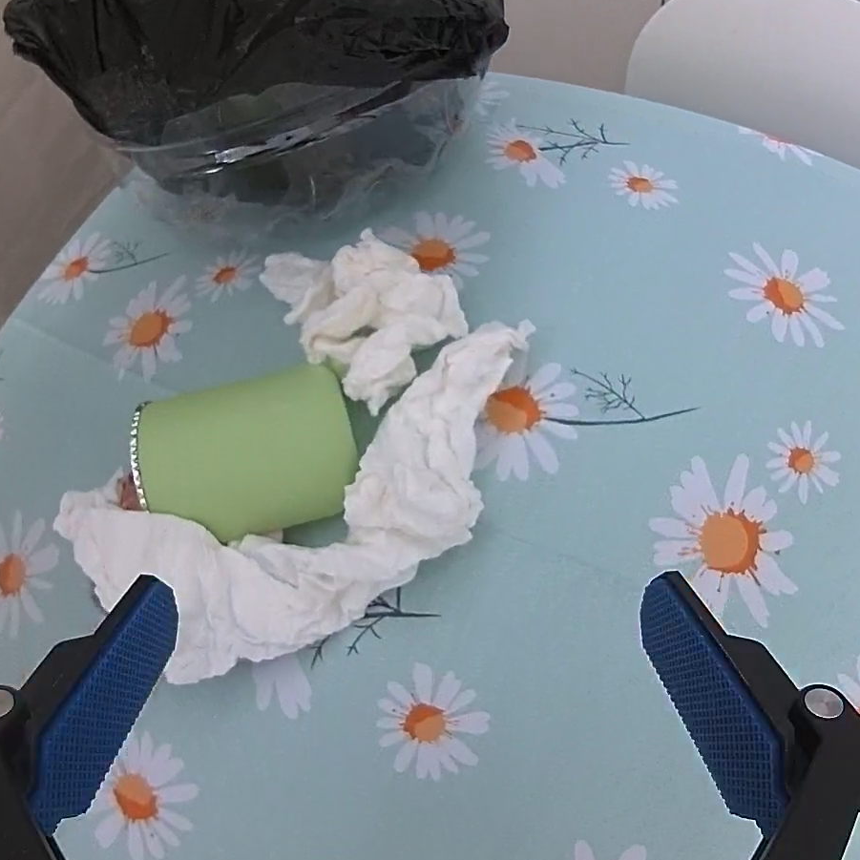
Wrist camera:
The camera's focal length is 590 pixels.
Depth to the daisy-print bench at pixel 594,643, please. About 19.4 cm from the camera.
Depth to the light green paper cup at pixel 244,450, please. About 20.4 cm from the camera.
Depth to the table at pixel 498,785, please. About 17.6 cm from the camera.
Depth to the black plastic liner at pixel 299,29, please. About 17.5 cm from the camera.
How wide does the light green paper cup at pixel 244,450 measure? Roughly 5.6 cm.
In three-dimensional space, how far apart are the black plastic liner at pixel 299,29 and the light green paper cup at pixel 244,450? They're about 15.5 cm apart.
